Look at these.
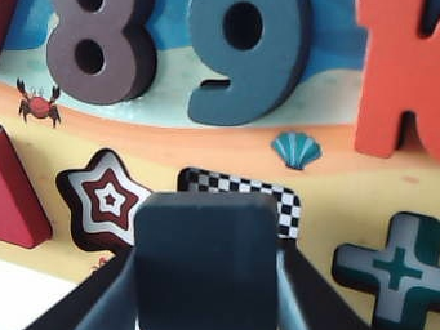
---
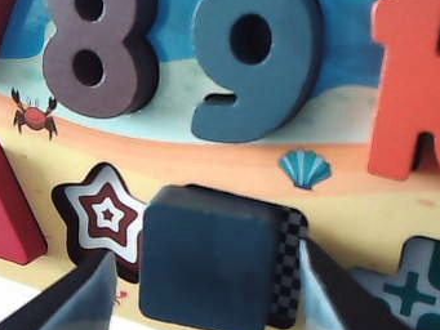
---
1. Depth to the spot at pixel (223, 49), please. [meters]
0.129 metres
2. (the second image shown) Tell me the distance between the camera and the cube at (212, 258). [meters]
0.142 metres
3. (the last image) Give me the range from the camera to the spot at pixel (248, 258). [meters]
0.139 metres
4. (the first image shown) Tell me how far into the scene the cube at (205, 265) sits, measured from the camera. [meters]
0.114 metres
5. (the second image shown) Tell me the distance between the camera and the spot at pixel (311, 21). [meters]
0.120 metres
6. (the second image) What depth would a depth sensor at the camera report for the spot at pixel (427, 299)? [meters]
0.140 metres
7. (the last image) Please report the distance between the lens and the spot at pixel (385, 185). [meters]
0.131 metres
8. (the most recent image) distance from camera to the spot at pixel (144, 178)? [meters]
0.157 metres
